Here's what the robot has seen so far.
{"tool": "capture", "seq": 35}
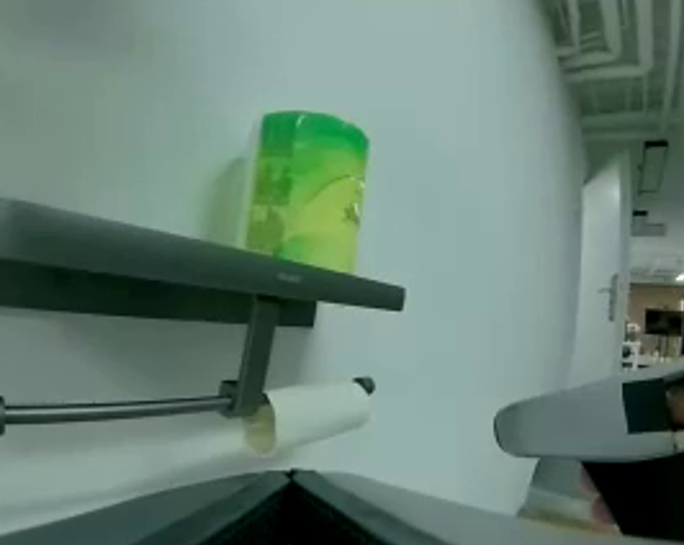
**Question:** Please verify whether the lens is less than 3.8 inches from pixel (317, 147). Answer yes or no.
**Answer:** no

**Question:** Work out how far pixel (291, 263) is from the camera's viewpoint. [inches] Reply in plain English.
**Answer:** About 8.1 inches from the camera.

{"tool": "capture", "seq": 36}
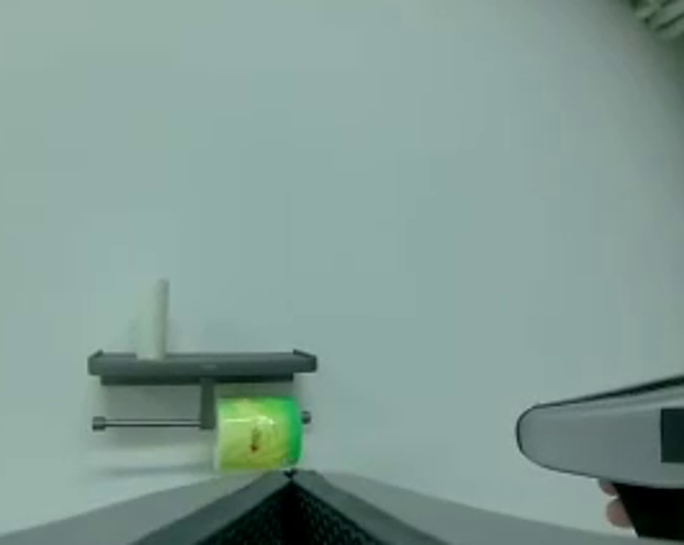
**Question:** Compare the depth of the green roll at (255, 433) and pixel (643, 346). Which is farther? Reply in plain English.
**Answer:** Looks like pixel (643, 346).

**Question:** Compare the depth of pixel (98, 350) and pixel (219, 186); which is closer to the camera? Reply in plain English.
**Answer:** Pixel (98, 350), by the look of it.

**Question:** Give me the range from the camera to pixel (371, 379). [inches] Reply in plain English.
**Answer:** That's 25.3 inches.

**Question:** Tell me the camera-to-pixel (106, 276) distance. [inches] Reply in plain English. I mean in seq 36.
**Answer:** The depth is 19.0 inches.

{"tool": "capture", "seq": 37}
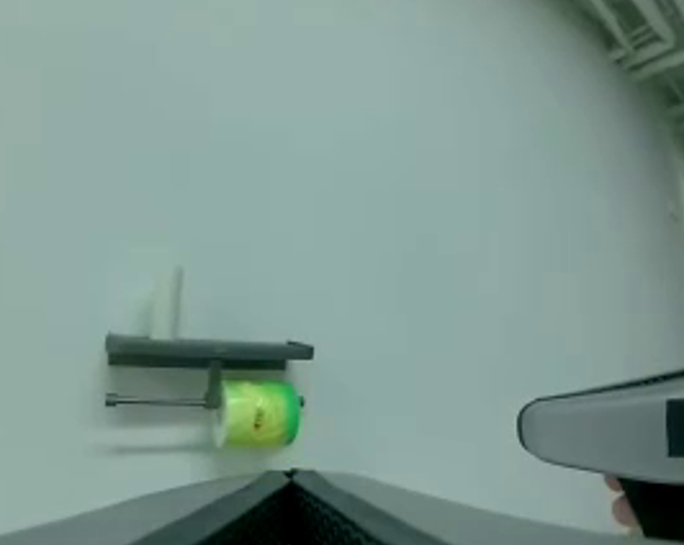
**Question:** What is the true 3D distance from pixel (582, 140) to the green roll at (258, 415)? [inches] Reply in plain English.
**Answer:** ~61.3 inches

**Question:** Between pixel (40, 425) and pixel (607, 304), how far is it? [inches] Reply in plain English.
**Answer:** About 66.0 inches, straight-line.

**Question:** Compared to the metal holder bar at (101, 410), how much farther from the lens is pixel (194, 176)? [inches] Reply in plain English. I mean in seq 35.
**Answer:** By about 4.4 inches.

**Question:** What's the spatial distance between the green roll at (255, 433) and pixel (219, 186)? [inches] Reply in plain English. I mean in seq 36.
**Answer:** Estimated: 14.4 inches.

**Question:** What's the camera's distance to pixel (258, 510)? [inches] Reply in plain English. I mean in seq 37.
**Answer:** Roughly 3.4 inches.

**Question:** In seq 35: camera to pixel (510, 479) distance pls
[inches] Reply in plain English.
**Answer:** The camera is 50.6 inches from pixel (510, 479).

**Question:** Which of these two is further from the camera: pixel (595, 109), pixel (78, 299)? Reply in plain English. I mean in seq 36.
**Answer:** Pixel (595, 109) is the farther one.

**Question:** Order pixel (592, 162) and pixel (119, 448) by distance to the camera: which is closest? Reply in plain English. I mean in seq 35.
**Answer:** The closer one is pixel (119, 448).

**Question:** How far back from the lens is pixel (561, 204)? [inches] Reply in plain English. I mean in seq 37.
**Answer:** 47.2 inches, roughly.

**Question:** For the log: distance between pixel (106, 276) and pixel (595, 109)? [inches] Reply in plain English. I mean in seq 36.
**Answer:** I'd say 56.3 inches.

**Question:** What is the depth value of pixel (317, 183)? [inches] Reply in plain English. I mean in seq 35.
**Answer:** Close to 9.4 inches.

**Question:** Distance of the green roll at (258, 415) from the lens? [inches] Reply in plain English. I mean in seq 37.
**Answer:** 19.0 inches, roughly.

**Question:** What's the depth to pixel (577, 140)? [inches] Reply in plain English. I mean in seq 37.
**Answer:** Approximately 53.3 inches.

